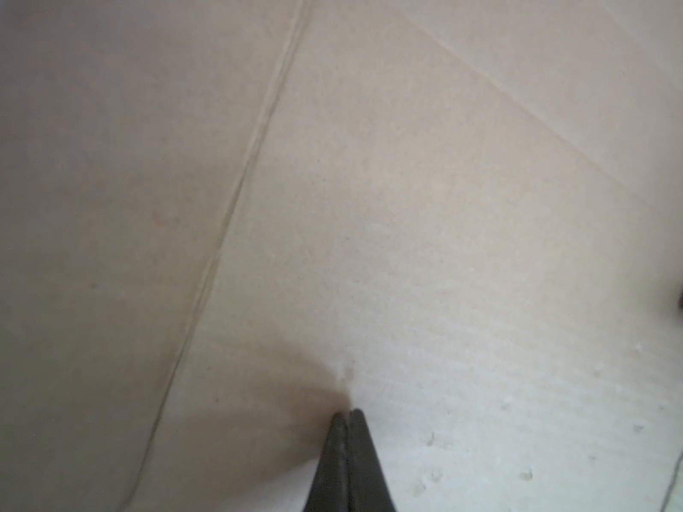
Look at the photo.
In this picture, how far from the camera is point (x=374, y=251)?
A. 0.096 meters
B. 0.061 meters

A.

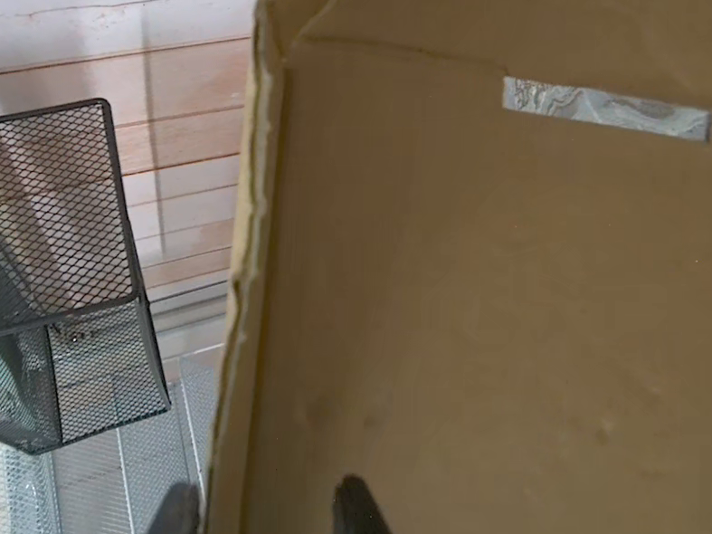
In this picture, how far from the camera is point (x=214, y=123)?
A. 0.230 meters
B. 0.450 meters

B.

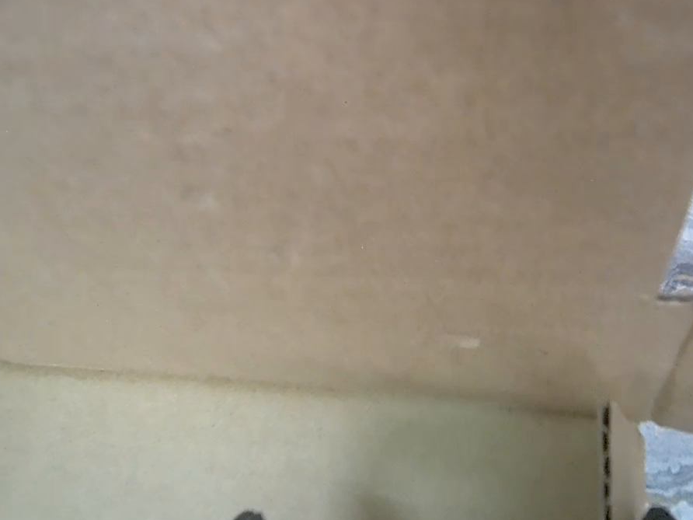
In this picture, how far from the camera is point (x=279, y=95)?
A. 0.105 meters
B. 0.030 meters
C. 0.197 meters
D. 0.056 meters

D.

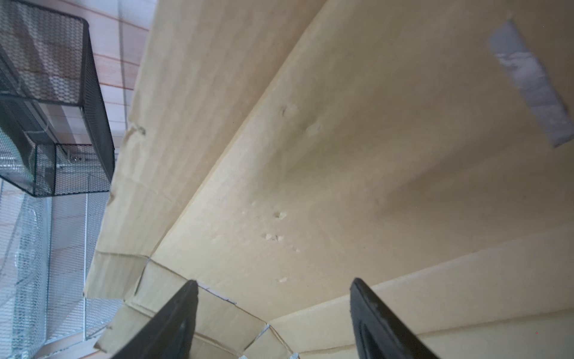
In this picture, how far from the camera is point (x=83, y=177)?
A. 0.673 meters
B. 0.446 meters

B.

